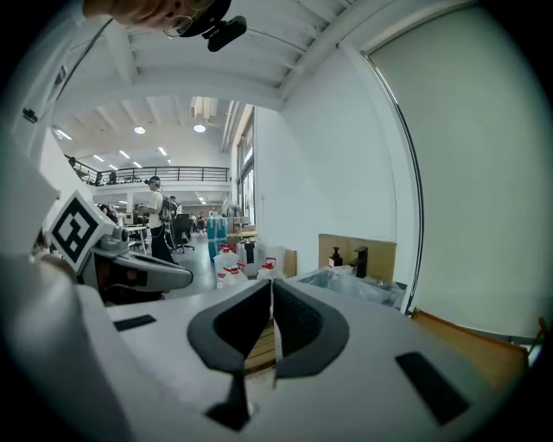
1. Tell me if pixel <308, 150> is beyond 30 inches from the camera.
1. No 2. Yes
2.
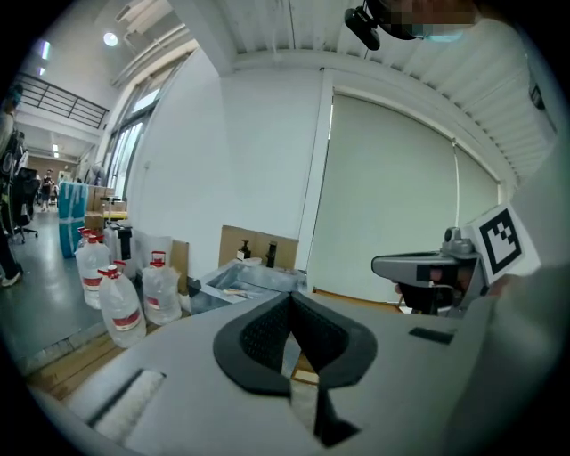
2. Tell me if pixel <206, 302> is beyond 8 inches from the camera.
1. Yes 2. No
1.
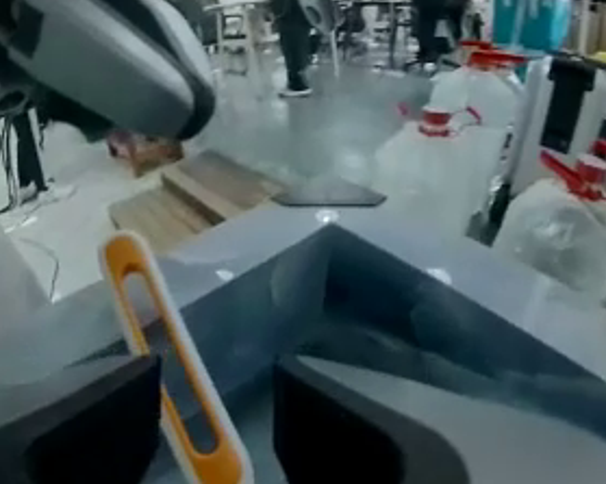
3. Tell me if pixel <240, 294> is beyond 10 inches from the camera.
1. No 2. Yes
1.
